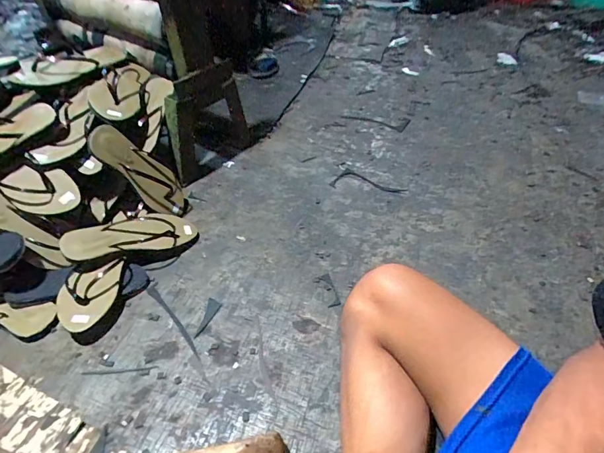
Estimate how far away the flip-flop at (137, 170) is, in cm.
81.7
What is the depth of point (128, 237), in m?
0.74
